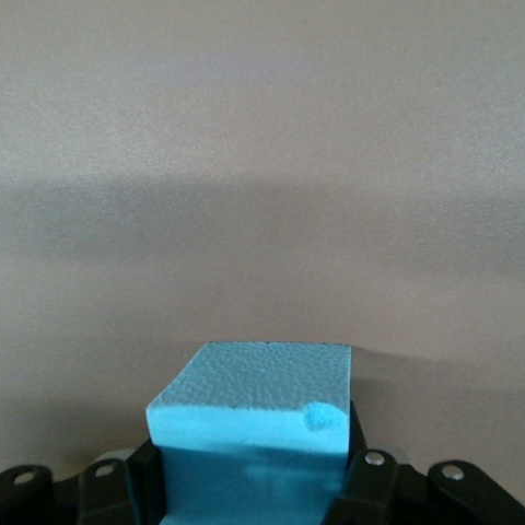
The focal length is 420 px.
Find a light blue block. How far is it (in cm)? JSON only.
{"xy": [249, 429], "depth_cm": 11.6}
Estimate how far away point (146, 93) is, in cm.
16.0
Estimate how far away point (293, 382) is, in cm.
13.4
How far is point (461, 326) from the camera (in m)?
0.160
